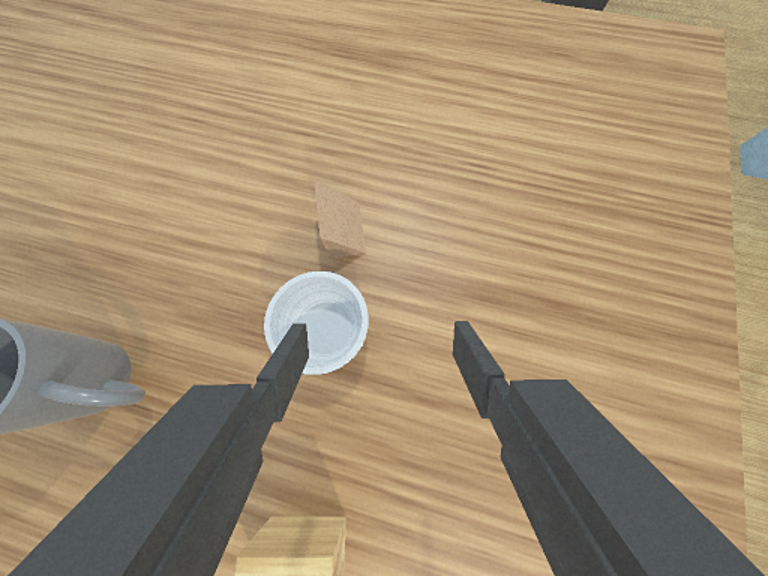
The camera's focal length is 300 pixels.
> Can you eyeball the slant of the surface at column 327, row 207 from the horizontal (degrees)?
53 deg
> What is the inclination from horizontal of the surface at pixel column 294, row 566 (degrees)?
1 deg
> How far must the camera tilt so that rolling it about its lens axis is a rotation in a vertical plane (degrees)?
74 deg
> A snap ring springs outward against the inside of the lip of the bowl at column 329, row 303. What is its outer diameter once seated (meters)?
0.07m
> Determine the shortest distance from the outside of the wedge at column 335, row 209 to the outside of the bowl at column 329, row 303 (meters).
0.03m
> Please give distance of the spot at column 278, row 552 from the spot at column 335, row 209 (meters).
0.25m
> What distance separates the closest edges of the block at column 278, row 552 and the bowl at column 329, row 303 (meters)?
0.10m
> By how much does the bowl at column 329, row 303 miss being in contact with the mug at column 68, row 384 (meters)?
0.10m
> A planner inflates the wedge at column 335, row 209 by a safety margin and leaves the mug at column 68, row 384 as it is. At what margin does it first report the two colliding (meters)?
0.18m
